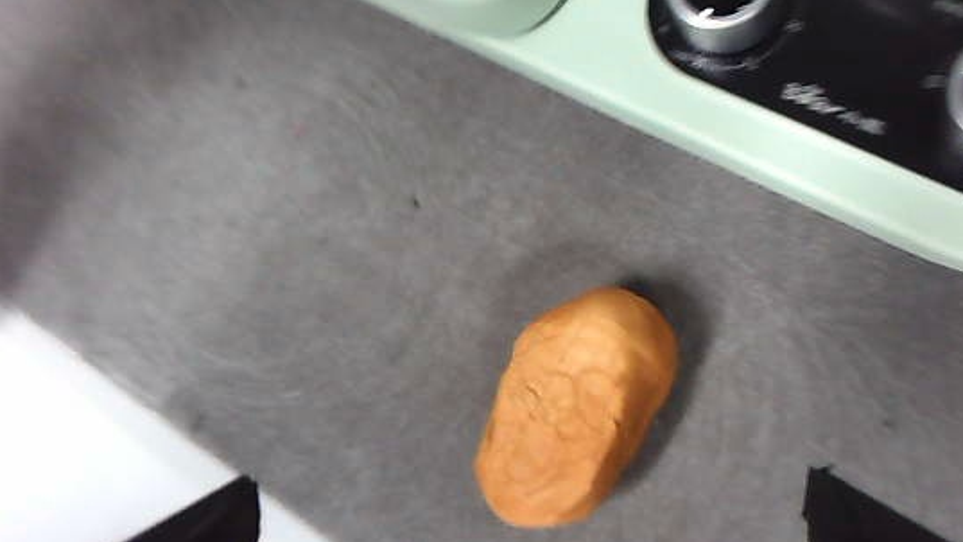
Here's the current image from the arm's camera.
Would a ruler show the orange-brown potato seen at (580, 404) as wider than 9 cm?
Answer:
No.
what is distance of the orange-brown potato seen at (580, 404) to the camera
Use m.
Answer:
0.266 m.
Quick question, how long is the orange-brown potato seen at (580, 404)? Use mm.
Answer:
90 mm.
